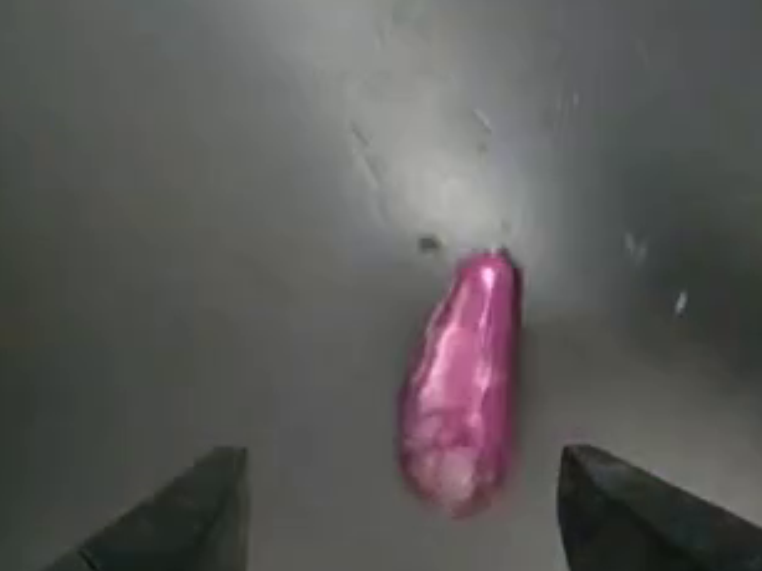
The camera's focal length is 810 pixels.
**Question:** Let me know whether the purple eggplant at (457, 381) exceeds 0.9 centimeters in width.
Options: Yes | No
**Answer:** Yes

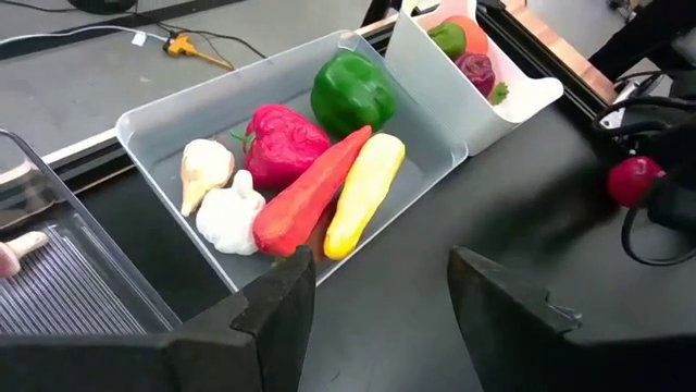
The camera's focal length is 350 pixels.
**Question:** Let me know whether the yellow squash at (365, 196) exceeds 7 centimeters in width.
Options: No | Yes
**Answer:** No

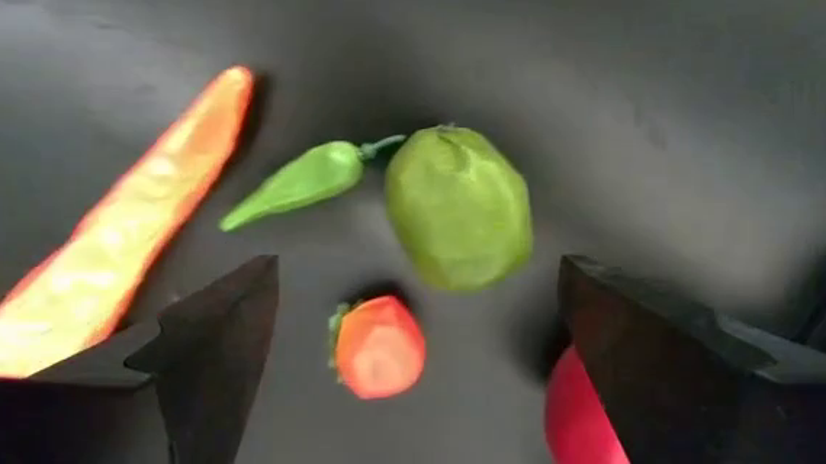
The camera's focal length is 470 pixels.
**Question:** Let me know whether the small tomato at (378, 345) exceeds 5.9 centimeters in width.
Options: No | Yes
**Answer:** No

